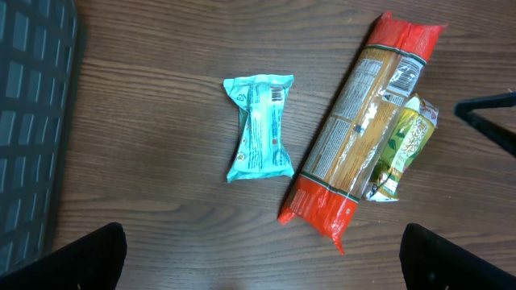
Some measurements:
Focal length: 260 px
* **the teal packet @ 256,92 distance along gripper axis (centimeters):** 23
